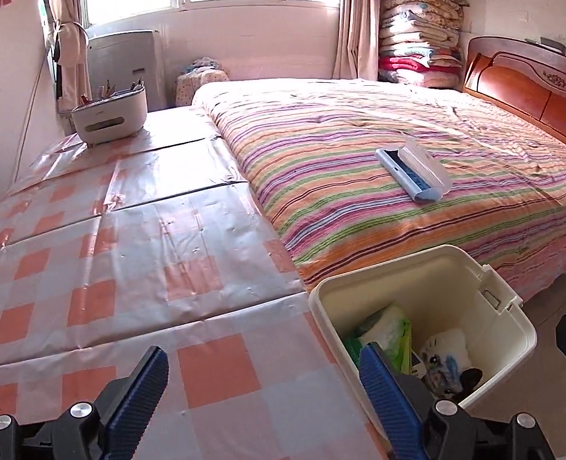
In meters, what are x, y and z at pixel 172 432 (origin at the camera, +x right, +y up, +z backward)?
(-0.076, -0.140, -0.167)

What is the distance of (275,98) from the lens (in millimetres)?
974

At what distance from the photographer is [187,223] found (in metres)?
0.377

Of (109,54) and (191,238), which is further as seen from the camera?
(109,54)

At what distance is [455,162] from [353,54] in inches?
93.66

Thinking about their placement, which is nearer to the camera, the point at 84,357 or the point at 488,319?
the point at 84,357

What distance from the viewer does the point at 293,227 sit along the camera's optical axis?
404 mm

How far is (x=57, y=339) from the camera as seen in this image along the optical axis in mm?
221

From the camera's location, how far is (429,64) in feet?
6.436

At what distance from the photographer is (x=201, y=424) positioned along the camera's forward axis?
0.175 metres

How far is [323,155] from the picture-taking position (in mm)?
542

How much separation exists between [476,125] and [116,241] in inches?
48.16

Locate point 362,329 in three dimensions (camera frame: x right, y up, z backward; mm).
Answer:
(88, -106, -312)

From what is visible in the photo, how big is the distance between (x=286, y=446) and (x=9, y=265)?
436mm

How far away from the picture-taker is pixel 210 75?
6.755 feet

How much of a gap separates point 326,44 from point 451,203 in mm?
2696

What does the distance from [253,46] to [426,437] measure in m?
2.841

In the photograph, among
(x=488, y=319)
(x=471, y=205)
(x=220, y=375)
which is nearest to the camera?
(x=220, y=375)

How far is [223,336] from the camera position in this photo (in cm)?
24.0

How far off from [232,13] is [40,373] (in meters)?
2.781

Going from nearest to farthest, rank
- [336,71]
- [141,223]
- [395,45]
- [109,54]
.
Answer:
[141,223] → [109,54] → [395,45] → [336,71]

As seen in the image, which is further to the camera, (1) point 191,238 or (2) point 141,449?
(1) point 191,238

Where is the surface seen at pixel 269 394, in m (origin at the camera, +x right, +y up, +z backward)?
(-0.008, -0.118, -0.198)
